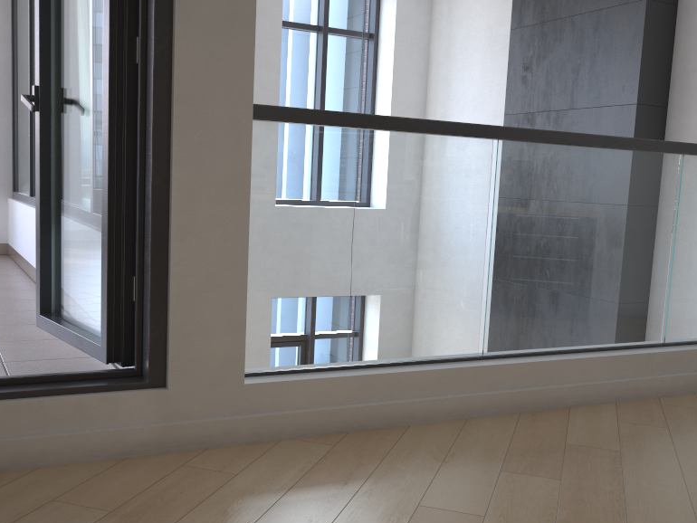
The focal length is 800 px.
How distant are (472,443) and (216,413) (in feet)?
2.86

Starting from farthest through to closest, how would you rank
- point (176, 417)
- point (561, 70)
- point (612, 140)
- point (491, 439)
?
1. point (561, 70)
2. point (612, 140)
3. point (491, 439)
4. point (176, 417)

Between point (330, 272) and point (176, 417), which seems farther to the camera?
point (330, 272)

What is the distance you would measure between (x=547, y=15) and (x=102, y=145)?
16.9 ft

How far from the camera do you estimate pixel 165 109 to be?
2.40 metres

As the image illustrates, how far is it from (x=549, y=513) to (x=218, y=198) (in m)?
1.33

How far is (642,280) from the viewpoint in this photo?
3.52m

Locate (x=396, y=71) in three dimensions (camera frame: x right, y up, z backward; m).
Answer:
(0.52, 2.03, -8.69)

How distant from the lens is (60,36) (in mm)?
2956

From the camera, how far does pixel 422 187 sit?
9.64 ft

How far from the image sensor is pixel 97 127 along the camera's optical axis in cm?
270

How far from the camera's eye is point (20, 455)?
2266 millimetres

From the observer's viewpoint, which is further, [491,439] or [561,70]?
[561,70]

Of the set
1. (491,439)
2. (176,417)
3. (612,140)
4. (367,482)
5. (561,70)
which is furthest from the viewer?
(561,70)

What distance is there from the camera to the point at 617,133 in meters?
6.09

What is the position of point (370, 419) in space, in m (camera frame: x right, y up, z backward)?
(0.08, -0.56, -2.82)

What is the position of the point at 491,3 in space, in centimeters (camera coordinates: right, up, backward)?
(139, 250, -791)

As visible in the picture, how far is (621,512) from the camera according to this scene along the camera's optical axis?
86.6 inches

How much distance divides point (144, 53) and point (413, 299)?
49.9 inches

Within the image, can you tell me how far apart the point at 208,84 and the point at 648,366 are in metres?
2.23

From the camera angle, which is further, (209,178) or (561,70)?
(561,70)

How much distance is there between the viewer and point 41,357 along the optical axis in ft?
10.6

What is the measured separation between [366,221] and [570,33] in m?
4.39
